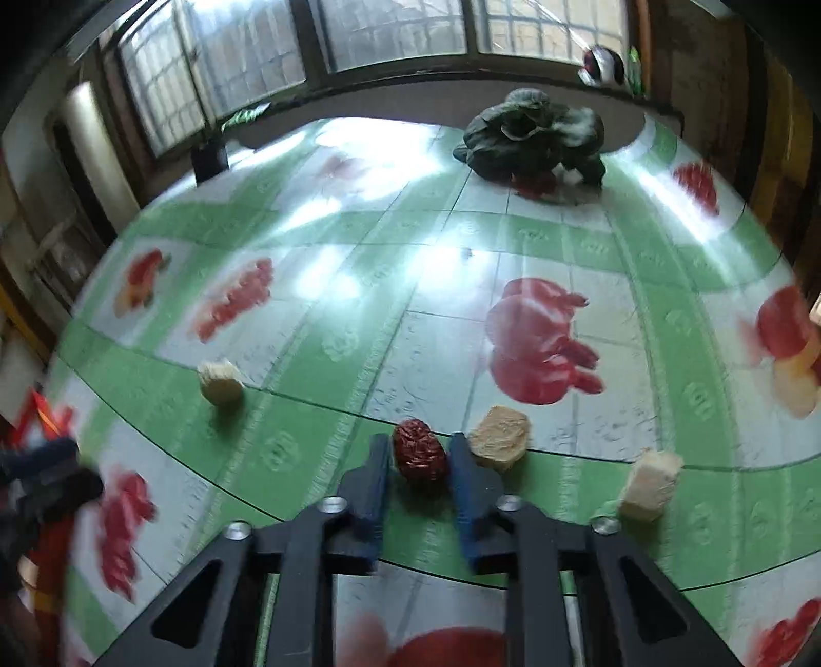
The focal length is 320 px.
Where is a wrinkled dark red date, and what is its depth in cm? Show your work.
Location: (420, 457)
Opposite edges: (399, 469), (438, 441)
Size in pixels = √((438 - 399)² + (469 - 441)²) = 48 px
Actual size ≈ 1.8 cm
Depth = focal length × actual size / size in pixels = 320 × 1.8 / 48 = 12.0 cm
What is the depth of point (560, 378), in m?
0.144
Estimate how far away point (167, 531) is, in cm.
11.5
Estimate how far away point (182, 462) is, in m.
0.140
